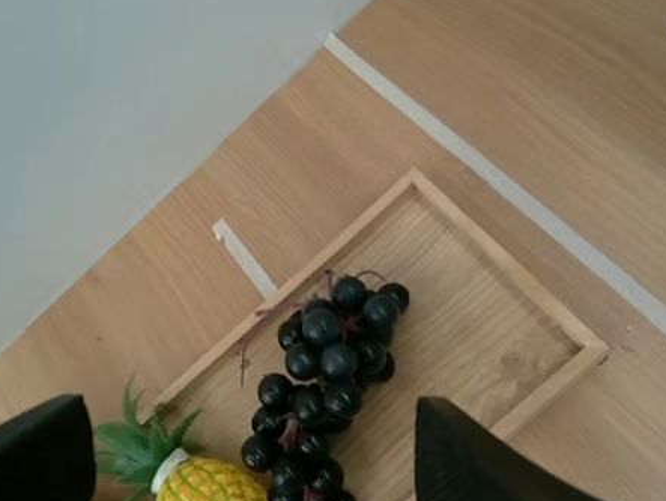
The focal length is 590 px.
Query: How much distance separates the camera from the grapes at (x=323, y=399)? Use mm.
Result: 306 mm
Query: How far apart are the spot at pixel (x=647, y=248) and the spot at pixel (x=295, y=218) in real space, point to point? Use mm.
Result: 228 mm
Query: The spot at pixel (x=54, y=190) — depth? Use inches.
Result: 16.0 in
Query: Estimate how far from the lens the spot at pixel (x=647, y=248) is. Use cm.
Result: 33.9 cm
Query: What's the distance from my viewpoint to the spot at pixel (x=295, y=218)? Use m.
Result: 0.427 m
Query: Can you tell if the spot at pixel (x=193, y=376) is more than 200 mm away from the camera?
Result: Yes
